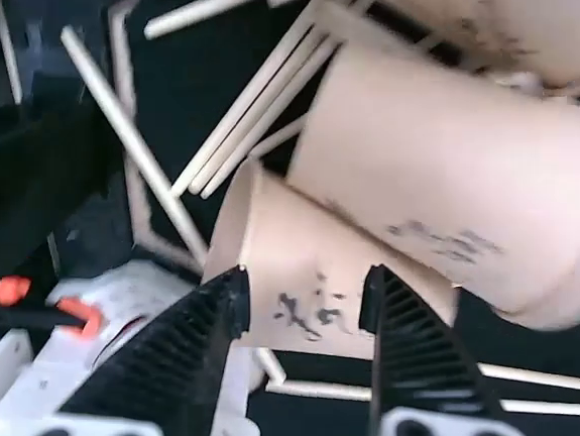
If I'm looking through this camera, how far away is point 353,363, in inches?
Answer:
Roughly 9.8 inches
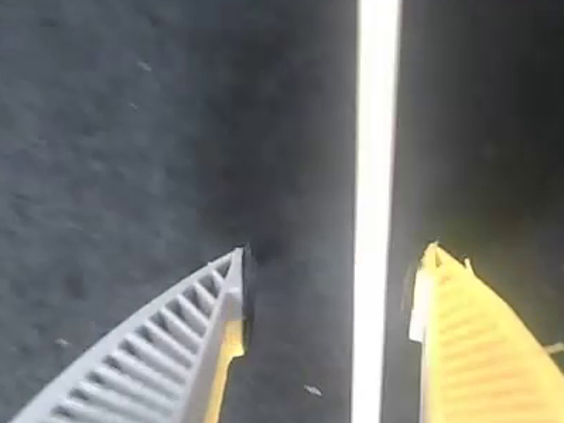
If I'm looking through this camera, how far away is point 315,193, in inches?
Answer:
Roughly 4.5 inches
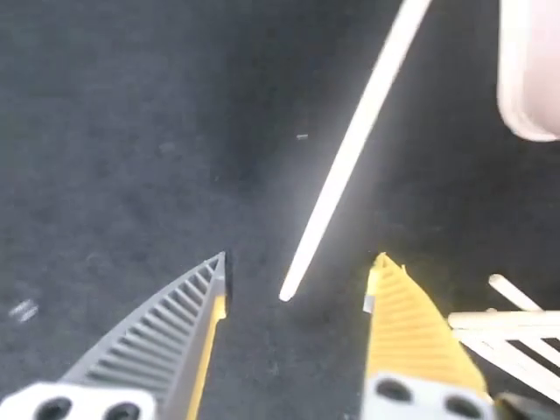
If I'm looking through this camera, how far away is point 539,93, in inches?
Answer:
Roughly 4.8 inches
